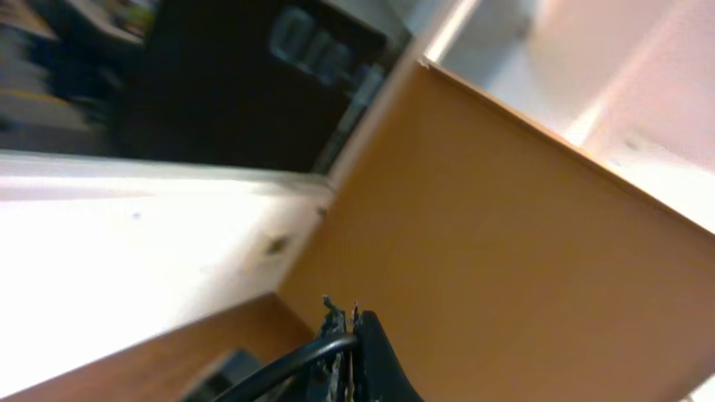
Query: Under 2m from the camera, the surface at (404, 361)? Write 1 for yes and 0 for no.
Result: 1
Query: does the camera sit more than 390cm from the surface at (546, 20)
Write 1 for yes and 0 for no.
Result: 0
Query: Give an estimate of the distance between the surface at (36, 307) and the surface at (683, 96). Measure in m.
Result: Looks like 2.058m.
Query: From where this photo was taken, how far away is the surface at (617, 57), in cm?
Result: About 152.1cm from the camera.
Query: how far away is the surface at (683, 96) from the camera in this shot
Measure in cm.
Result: Its depth is about 143.8cm.
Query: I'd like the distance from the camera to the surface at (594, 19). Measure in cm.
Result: The surface at (594, 19) sits about 154.2cm away.
